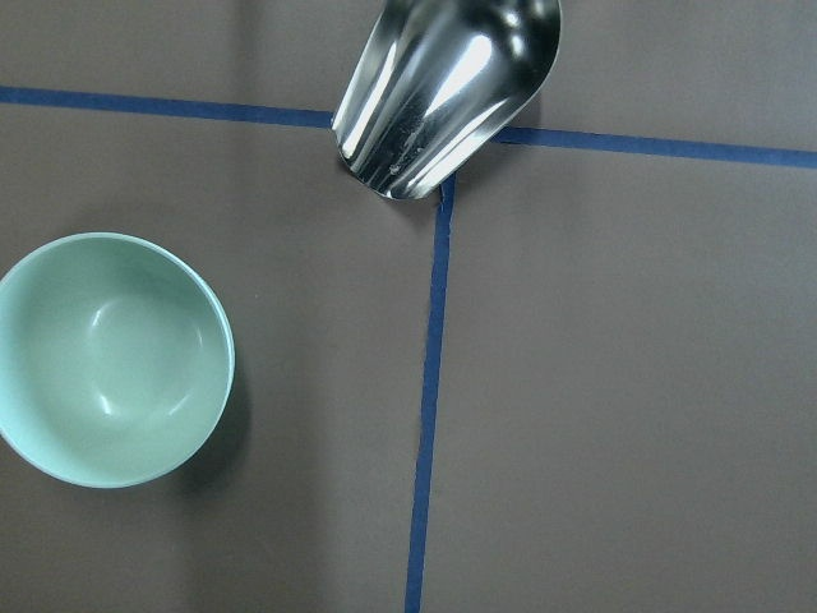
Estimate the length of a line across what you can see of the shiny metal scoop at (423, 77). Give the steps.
Physical size ~ 9.5 cm
Opposite edges: (363, 49), (513, 118)
Size in the image = sqrt((513 - 363)**2 + (118 - 49)**2) = 165 px
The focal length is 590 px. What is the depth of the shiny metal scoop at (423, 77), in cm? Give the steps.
Distance from the camera = focal length * physical size / size in the image = 590 * 9.5 / 165 = 34.0 cm
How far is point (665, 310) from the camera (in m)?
0.38
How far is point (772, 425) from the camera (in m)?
0.38
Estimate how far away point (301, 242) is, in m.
0.37
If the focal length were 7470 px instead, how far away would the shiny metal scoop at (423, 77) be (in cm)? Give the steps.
Distance from the camera = focal length * physical size / size in the image = 7470 * 9.5 / 165 = 430.1 cm
